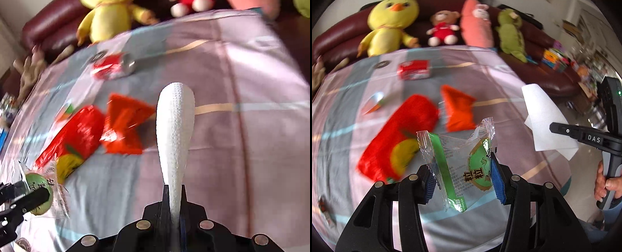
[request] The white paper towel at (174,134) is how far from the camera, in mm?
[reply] about 116 mm
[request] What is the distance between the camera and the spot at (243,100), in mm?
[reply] about 247 mm
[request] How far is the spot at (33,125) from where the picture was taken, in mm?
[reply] about 480 mm
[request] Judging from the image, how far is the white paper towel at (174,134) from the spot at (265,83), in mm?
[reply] about 231 mm
